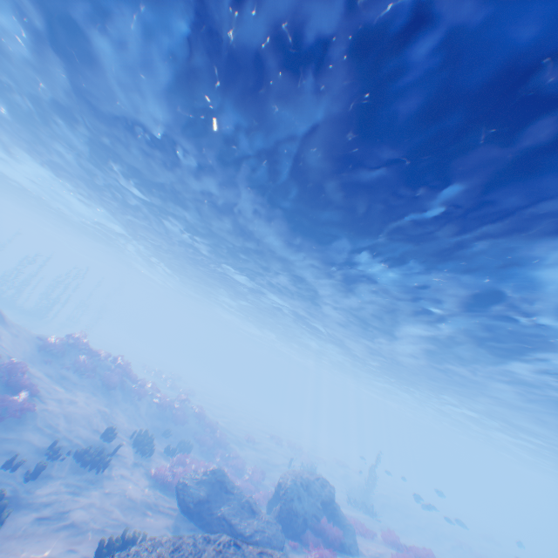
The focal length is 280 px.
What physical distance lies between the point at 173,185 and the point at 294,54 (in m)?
10.2

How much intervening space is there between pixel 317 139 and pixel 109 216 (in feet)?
83.1

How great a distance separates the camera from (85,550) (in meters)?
8.24

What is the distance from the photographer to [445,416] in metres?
43.9

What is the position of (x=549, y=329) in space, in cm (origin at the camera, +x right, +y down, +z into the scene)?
(1076, 199, 1109)

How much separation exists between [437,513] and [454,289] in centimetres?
4471

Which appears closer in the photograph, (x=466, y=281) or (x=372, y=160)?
(x=372, y=160)

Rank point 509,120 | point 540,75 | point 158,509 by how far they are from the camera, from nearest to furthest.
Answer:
point 540,75
point 509,120
point 158,509

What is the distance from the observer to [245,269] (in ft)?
72.8

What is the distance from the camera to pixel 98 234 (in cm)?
3788

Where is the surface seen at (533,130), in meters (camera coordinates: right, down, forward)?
(4.99, -2.92, 5.48)

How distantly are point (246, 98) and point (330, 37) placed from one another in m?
2.95

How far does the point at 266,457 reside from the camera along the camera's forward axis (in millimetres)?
26641

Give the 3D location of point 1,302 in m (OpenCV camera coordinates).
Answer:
(-33.84, 2.82, 34.00)

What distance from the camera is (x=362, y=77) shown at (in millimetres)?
6000

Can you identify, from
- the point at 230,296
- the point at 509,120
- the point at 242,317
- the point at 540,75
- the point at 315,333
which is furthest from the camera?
the point at 242,317

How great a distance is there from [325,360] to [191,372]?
27.8 m

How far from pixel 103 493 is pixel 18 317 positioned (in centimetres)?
2968

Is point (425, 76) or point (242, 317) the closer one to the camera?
point (425, 76)

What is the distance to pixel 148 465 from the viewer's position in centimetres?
1457

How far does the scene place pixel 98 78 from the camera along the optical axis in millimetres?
9789

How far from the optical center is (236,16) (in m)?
6.03

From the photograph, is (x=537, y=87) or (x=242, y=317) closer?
(x=537, y=87)
